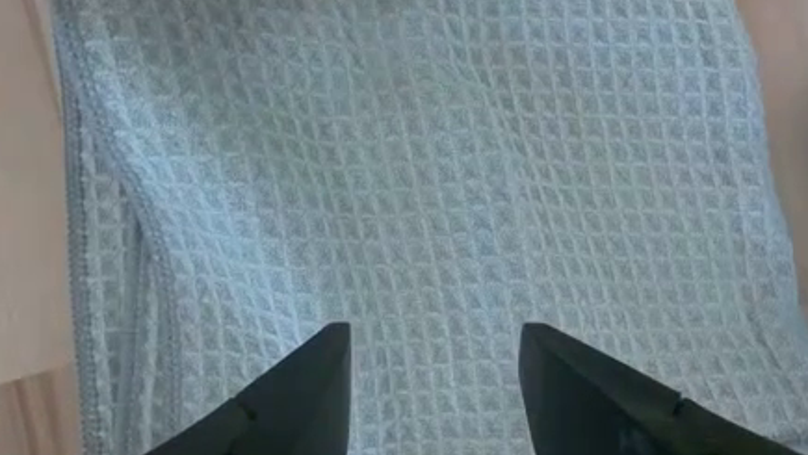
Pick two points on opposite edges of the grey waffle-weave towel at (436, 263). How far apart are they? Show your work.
Real span ≈ 23.3 cm
Opposite edges: (73, 290), (788, 238)
Apparent span = √((788 − 73)² + (290 − 238)²) = 717 px
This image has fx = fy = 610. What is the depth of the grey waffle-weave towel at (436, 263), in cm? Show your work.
Distance from the camera = focal length × real span ÷ apparent span = 610 × 23.3 ÷ 717 = 19.8 cm
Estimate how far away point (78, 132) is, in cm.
18.1
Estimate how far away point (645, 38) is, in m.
0.20
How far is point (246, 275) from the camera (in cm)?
18.4
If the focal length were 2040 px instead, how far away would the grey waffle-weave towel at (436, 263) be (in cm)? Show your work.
Distance from the camera = focal length × real span ÷ apparent span = 2040 × 23.3 ÷ 717 = 66.3 cm
